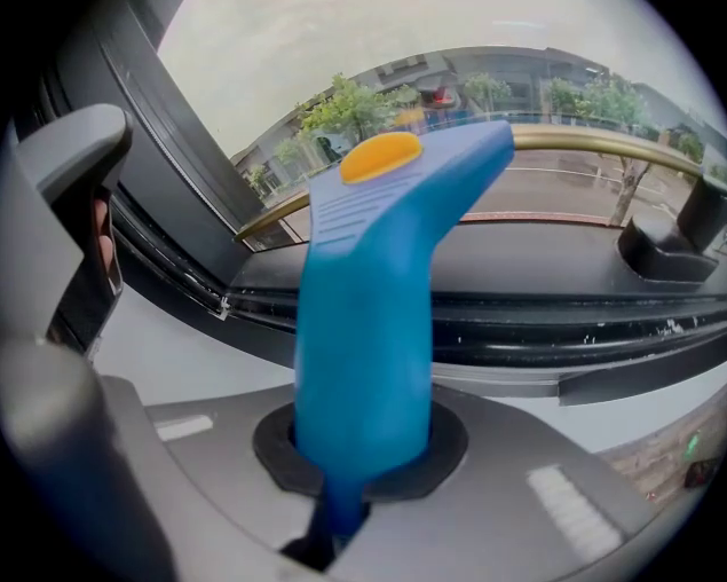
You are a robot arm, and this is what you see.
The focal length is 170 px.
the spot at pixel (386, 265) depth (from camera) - 5.5 cm
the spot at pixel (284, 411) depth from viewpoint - 6.2 cm
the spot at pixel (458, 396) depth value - 6.8 cm
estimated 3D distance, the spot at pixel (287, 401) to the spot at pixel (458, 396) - 7.8 cm
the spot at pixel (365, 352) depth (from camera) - 5.3 cm
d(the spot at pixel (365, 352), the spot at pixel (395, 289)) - 2.2 cm
